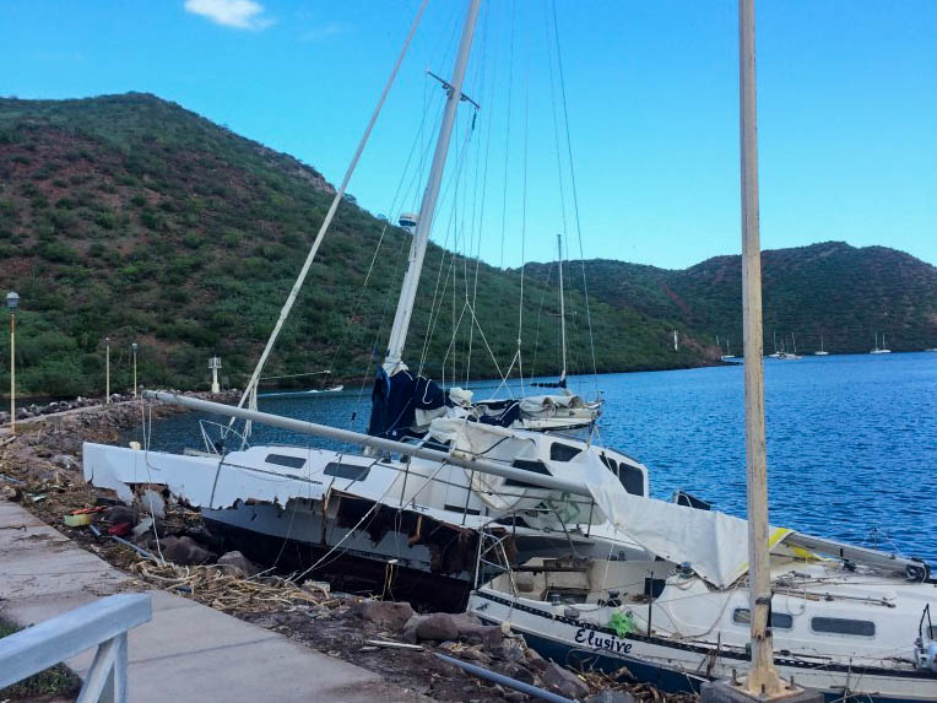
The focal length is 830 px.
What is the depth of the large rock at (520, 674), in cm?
714.1
